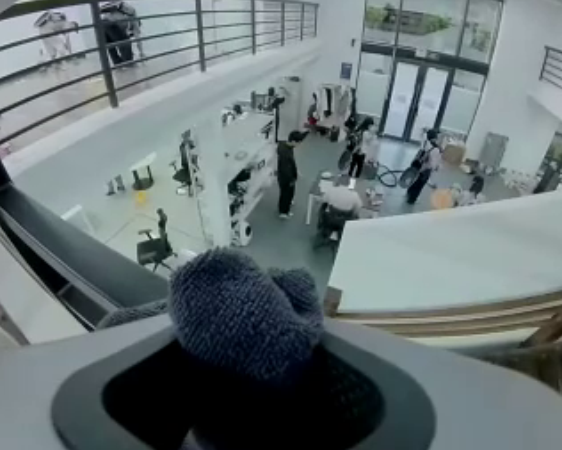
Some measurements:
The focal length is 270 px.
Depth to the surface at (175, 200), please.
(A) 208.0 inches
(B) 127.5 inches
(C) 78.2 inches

A

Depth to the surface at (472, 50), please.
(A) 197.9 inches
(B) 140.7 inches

A

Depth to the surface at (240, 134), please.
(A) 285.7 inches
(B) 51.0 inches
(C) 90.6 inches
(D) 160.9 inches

D

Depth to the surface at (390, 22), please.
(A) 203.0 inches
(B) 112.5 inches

A

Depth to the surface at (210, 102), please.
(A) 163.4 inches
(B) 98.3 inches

B

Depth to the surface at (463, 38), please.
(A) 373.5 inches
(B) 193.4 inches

B

